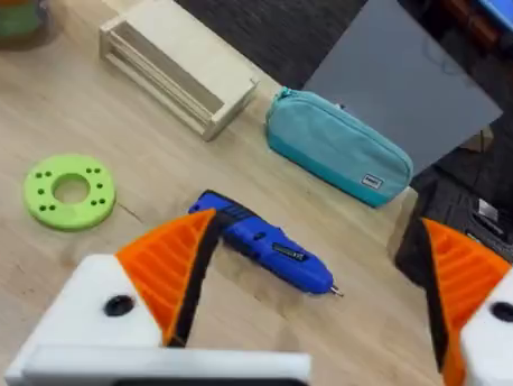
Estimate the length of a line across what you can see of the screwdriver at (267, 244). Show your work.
True size ≈ 5.1 cm
Edges: (257, 261), (279, 227)
Apparent size = √((279 − 257)² + (261 − 227)²) = 40 px
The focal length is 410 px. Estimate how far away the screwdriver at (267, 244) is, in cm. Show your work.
Depth = focal length × true size ÷ apparent size = 410 × 5.1 ÷ 40 = 52.3 cm
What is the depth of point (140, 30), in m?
0.536
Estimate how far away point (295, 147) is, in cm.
60.0
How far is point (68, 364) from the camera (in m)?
0.097
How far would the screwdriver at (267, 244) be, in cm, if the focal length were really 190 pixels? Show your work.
Depth = focal length × true size ÷ apparent size = 190 × 5.1 ÷ 40 = 24.2 cm
